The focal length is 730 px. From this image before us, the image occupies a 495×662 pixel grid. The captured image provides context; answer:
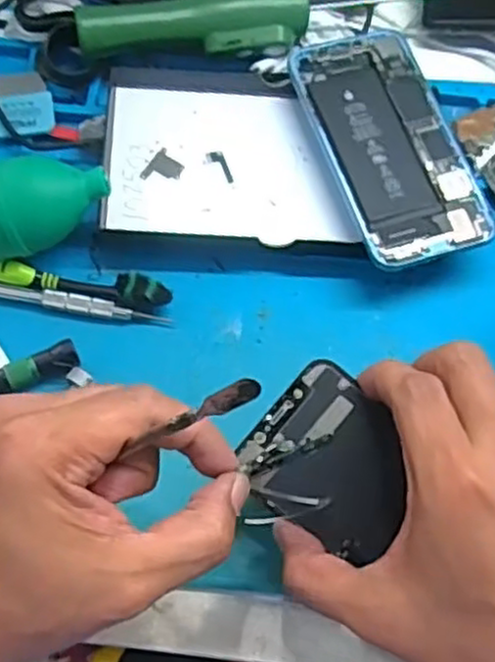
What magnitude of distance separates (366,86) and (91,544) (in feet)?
1.039

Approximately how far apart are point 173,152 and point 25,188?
0.318 ft

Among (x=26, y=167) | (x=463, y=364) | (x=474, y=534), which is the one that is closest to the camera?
(x=474, y=534)

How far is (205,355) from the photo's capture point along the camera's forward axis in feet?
1.347

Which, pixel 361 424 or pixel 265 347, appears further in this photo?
pixel 265 347

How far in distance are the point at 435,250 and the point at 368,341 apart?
0.198 ft

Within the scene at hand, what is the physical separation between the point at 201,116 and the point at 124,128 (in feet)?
0.152

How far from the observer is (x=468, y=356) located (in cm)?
29.8

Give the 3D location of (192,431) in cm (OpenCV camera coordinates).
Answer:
(-2.1, 3.8, 27.3)

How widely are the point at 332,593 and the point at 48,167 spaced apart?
25.6 cm

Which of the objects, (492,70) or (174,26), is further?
(492,70)

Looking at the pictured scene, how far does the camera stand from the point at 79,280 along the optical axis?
0.410m

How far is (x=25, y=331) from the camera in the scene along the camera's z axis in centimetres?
39.5

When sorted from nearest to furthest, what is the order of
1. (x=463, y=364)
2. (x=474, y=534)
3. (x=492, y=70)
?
(x=474, y=534) < (x=463, y=364) < (x=492, y=70)

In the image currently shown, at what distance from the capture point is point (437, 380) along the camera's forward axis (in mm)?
299

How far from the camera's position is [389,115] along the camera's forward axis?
0.436 m

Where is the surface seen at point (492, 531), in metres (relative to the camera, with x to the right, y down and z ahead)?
(0.087, 0.071, 0.258)

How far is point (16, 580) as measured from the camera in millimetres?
237

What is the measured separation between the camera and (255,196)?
0.432m

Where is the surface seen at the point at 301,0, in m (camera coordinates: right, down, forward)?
(0.031, -0.192, 0.450)

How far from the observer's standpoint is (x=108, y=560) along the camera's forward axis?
247mm

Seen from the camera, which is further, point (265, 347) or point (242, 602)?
point (265, 347)

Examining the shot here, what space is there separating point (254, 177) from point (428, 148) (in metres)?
0.100
